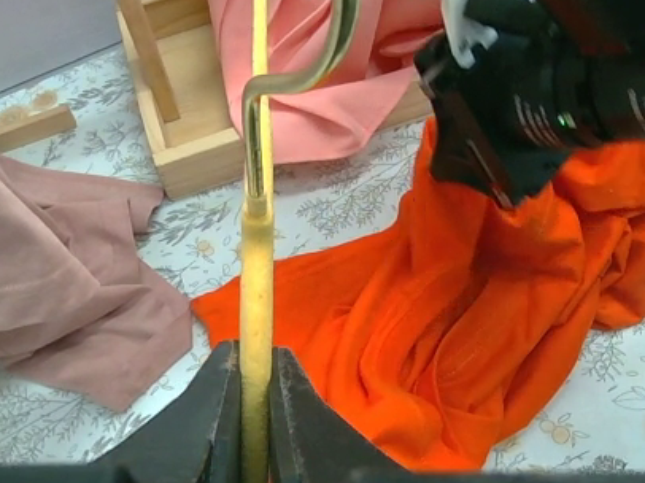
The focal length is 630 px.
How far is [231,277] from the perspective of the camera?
0.53 meters

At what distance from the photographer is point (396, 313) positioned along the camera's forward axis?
45.8cm

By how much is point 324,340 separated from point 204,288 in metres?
0.14

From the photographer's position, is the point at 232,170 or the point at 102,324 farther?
the point at 232,170

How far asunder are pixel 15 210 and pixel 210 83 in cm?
37.7

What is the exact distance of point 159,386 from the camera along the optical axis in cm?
47.5

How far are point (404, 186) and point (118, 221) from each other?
9.86 inches

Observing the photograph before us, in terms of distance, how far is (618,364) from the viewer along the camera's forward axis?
463 mm

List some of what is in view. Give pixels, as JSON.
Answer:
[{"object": "pale-yellow hanger", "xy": [256, 231]}]

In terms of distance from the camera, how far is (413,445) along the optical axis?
373mm

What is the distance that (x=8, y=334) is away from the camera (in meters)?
0.47

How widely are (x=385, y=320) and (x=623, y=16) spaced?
0.27 m

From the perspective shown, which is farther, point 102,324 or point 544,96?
point 102,324

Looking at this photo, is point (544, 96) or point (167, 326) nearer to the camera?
point (544, 96)

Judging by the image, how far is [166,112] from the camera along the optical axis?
23.89 inches

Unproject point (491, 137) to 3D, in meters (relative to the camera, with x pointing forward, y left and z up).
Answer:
(0.327, -0.084, 0.052)

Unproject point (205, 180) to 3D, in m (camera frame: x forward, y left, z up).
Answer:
(0.566, 0.107, 0.055)

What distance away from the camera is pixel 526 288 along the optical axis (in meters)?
0.47
